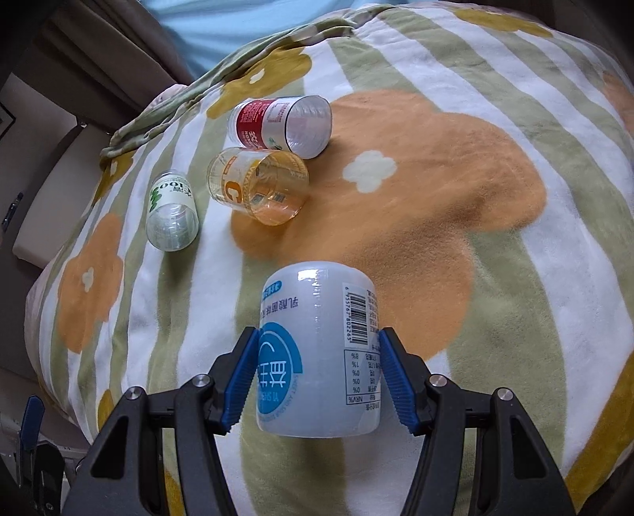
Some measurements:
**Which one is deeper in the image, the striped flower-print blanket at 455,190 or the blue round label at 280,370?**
the striped flower-print blanket

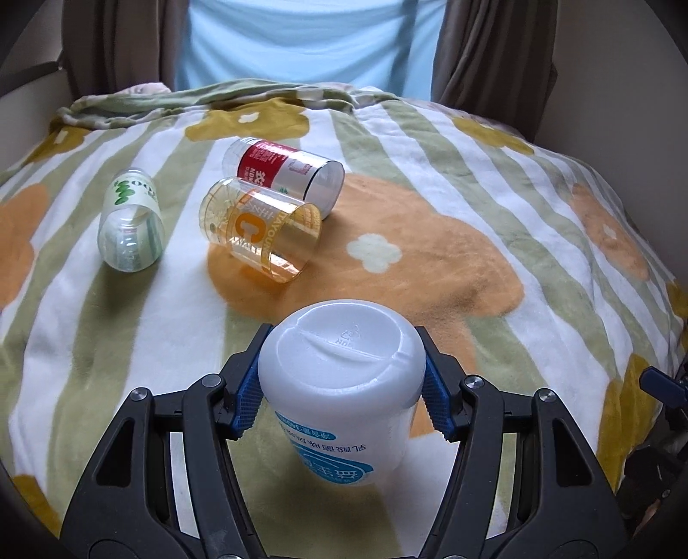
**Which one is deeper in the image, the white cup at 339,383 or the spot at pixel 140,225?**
the spot at pixel 140,225

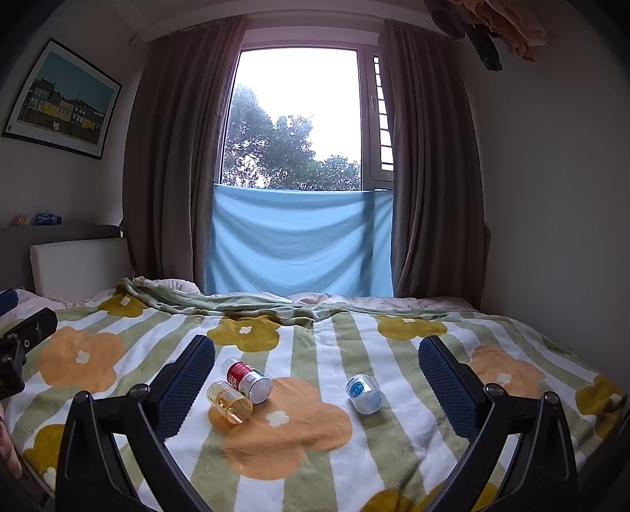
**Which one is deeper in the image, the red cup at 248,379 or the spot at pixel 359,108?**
the spot at pixel 359,108

